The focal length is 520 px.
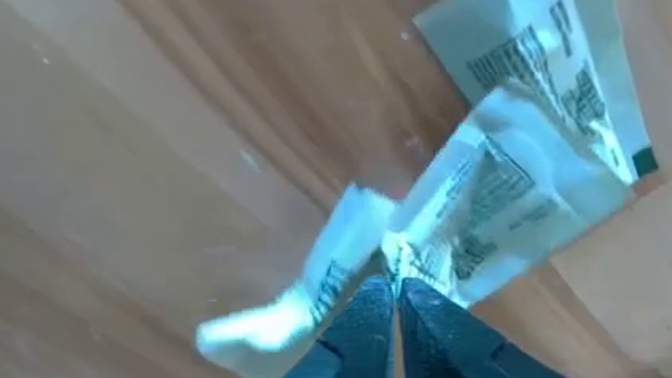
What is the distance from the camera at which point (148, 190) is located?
0.376 ft

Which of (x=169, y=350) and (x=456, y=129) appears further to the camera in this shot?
(x=169, y=350)

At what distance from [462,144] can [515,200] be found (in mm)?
17

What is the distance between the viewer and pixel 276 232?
0.122 meters

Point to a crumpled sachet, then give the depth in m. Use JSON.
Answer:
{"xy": [504, 192], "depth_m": 0.109}

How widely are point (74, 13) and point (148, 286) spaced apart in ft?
0.207

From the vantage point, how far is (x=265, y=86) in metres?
0.105

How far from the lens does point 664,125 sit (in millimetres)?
116

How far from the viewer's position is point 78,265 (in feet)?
0.402

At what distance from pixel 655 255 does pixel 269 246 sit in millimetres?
101

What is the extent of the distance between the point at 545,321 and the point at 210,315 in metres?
0.092

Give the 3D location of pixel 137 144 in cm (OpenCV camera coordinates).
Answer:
(-4.1, -0.9, 10.9)

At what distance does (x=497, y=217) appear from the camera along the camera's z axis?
0.112 m

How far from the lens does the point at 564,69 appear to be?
10.2 cm

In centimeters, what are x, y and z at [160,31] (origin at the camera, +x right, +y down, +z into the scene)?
(-3.3, -2.9, 9.9)

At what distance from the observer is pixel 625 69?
10.7cm

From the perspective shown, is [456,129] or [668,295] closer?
[456,129]

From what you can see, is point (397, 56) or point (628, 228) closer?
point (397, 56)
